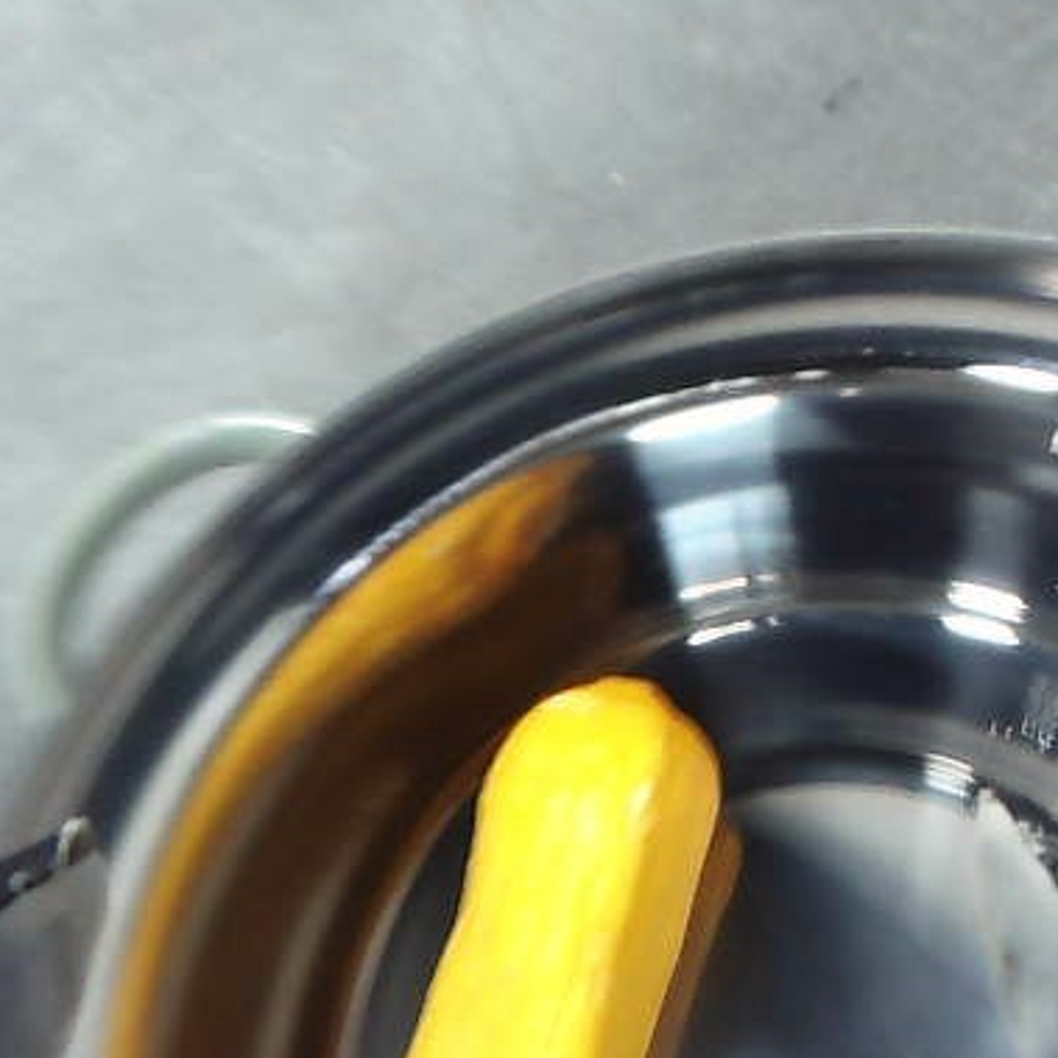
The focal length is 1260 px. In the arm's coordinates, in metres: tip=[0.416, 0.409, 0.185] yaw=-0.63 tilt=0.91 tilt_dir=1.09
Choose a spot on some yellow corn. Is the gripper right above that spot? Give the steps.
Yellow corn: at (570, 958)
Where the gripper would land: (639, 1042)
Offset right in the picture ≈ -0.010 m
Offset up in the picture ≈ 0.011 m
Picture right, in the arm's axes = (cos(yaw), sin(yaw)) = (cos(-0.63), sin(-0.63)) = (0.808, -0.589)
Picture up, in the arm's axes = (-sin(yaw), cos(yaw)) = (0.589, 0.808)
Move = offset right · picture right + offset up · picture up = -0.010 · (0.808, -0.589) + 0.011 · (0.589, 0.808) = (-0.002, 0.015) m
New position = tip + move = (0.416, 0.409) + (-0.002, 0.015) = (0.414, 0.424) m
Distance to move = √((-0.002)² + 0.015²) = 0.015 m
Lined up (within 0.02 m)? 0.015 < 0.02, so yes
